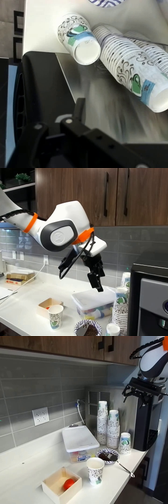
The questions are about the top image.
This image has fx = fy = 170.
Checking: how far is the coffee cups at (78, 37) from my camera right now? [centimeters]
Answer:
~35 centimeters.
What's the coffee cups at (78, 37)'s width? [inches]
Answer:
~3 inches.
